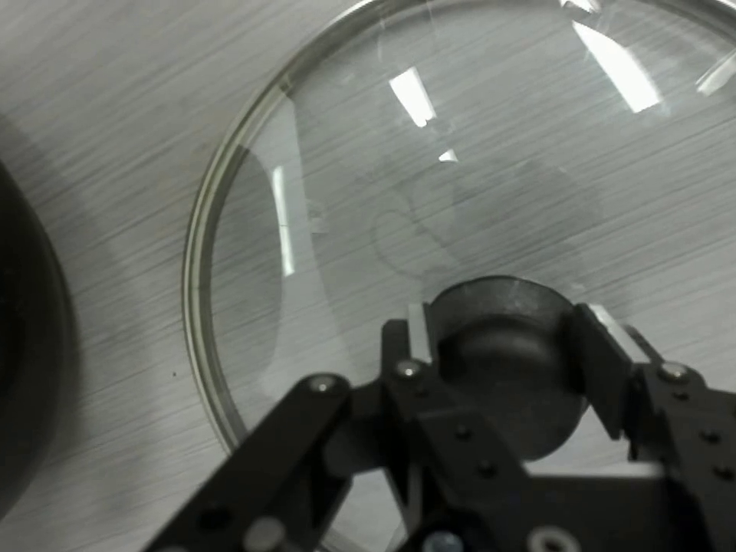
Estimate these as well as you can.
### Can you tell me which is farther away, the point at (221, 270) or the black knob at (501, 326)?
point at (221, 270)

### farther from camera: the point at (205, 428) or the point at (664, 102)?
point at (205, 428)

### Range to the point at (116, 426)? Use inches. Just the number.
10.8

